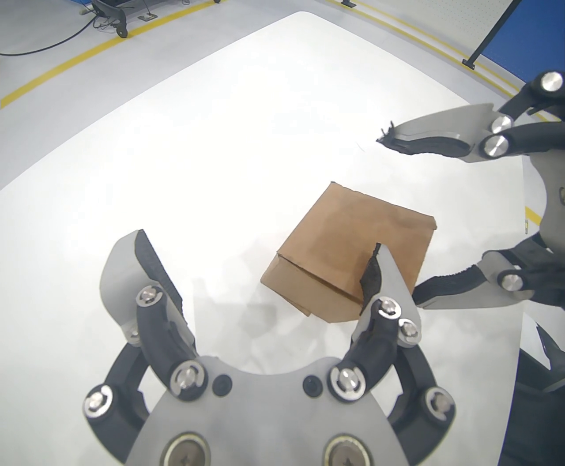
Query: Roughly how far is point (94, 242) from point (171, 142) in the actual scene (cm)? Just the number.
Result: 14.5
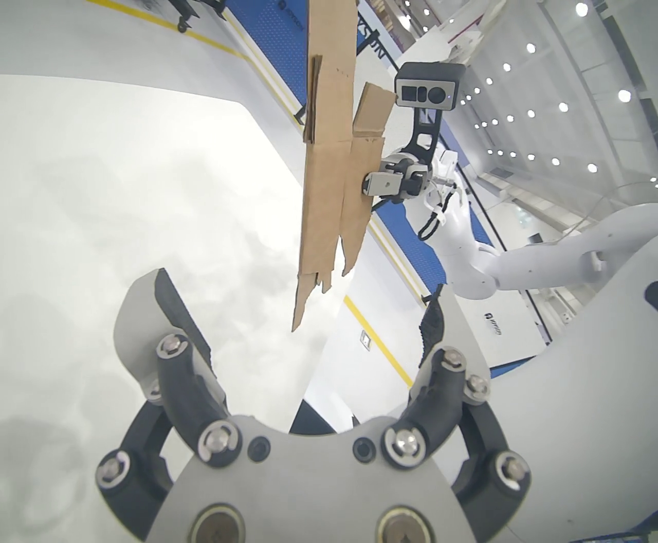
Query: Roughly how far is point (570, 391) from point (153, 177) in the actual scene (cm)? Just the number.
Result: 60.3
